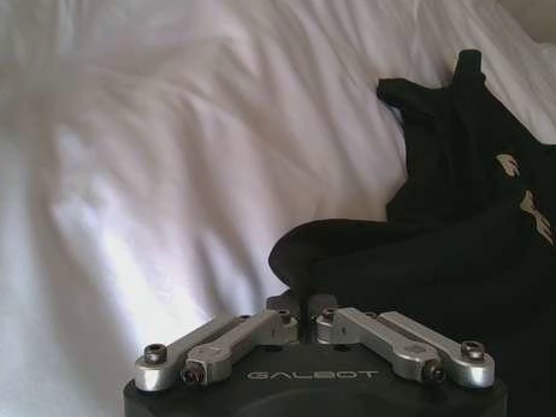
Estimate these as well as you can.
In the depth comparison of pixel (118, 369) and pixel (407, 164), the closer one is pixel (118, 369).
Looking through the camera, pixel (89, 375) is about 20 cm away.
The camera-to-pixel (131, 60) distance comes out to 33 cm.
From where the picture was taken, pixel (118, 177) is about 26 cm away.
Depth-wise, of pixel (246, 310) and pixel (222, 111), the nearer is pixel (246, 310).
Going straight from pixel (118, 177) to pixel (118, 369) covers 10 cm.
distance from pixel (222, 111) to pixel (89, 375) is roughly 18 cm
